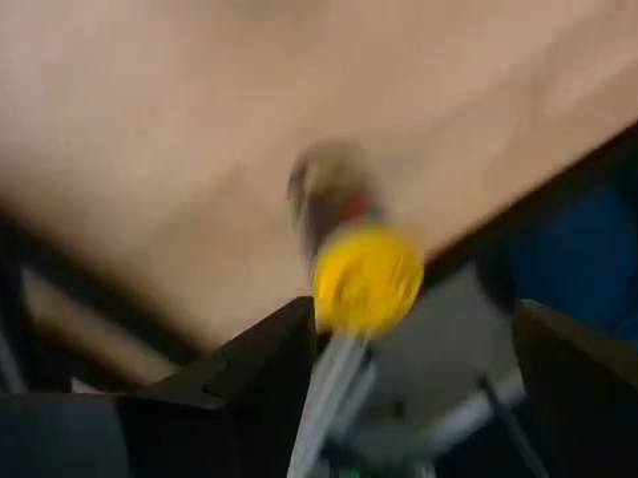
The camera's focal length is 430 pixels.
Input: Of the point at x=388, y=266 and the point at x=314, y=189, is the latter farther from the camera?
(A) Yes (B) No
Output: (A) Yes
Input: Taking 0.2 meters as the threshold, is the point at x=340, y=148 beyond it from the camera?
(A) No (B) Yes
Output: (B) Yes
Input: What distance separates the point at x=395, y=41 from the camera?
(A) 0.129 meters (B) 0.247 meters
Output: (B) 0.247 meters
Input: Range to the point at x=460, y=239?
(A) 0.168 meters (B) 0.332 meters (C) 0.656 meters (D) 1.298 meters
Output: (B) 0.332 meters
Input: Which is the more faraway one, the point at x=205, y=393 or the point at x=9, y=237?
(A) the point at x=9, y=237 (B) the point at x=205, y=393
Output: (A) the point at x=9, y=237
